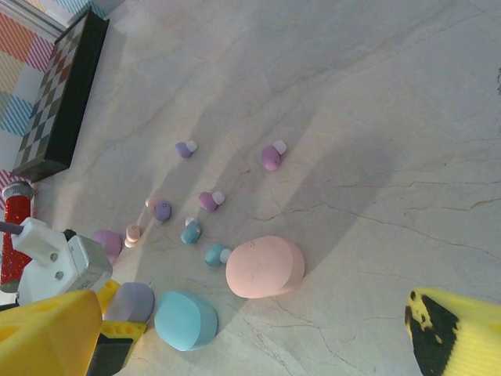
Question: Find any earbuds and give the pixel.
Answer: x=210, y=200

Question: Checking: how far is the table at x=376, y=94 from my camera right now? (in centimetres)
Answer: Roughly 23.0 centimetres.

Question: Point to the blue case, then give the depth in centimetres.
Answer: x=185, y=319, 24.7 centimetres

